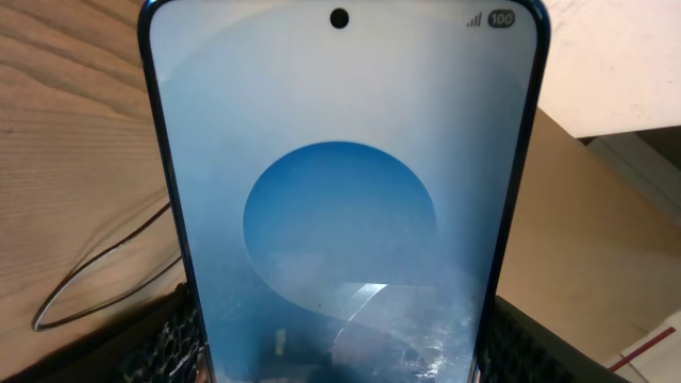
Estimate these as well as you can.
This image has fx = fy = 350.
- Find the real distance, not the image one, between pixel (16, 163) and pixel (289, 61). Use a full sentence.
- A string stretched from pixel (16, 163) to pixel (289, 61) would measure 21cm.
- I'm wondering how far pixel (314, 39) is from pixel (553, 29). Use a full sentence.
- The estimated distance from pixel (314, 39) to pixel (553, 29) is 57cm.
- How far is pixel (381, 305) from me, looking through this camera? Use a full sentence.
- From where the picture was taken, pixel (381, 305) is about 9cm away.
